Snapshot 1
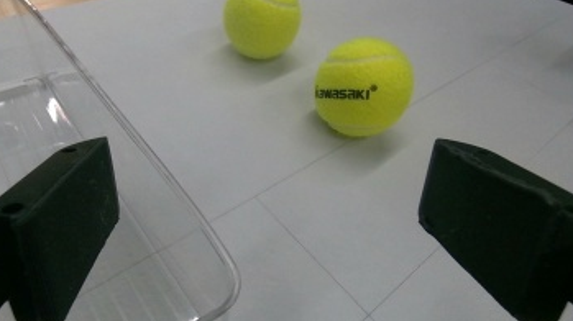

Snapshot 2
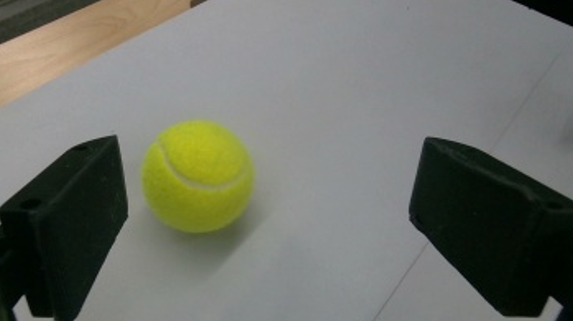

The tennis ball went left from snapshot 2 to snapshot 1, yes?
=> No
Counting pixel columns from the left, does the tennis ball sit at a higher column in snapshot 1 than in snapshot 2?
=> Yes
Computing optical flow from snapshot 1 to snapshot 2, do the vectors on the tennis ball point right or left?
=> Left
